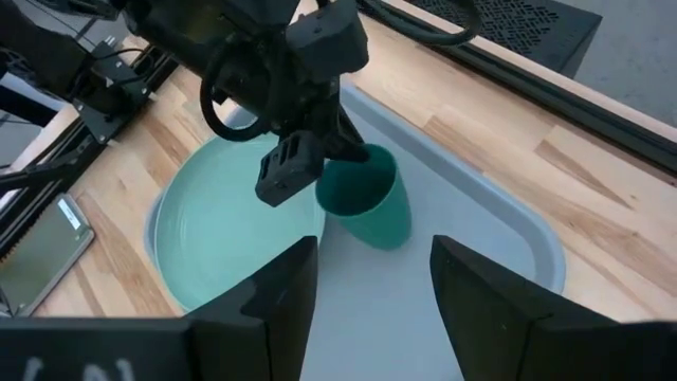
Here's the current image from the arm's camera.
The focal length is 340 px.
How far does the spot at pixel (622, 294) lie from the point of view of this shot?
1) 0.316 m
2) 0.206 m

1)

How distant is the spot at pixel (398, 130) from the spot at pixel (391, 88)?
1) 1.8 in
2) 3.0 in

2)

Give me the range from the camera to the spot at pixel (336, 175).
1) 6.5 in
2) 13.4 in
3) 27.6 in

2)

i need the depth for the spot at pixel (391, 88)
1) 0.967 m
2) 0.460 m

2)

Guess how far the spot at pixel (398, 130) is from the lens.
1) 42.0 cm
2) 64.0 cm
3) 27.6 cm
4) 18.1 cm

1)

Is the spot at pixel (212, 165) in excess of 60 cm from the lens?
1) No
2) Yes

1)

